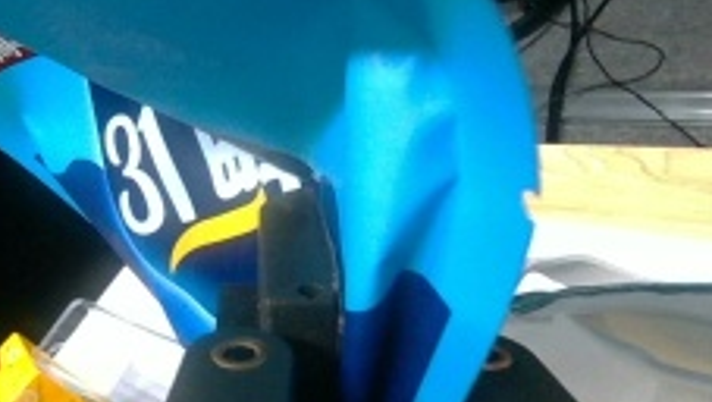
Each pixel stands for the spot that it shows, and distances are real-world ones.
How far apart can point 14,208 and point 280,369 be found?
1181mm

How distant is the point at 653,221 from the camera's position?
0.441 m

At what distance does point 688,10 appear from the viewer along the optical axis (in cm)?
149.8

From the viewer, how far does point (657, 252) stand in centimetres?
40.2

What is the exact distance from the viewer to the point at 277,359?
0.227ft

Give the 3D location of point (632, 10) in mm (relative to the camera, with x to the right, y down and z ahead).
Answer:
(585, -409, 1582)

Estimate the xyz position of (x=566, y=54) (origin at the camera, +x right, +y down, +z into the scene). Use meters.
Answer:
(0.447, -0.316, 1.571)

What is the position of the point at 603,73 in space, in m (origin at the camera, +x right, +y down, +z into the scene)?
(0.495, -0.258, 1.482)

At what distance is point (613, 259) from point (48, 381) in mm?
349

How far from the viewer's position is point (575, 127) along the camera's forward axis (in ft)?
4.659

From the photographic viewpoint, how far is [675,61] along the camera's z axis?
1.416 meters

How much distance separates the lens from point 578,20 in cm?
164.2

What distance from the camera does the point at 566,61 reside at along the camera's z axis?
1.549 m

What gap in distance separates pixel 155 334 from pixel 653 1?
1391 mm

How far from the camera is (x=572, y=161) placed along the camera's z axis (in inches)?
19.91
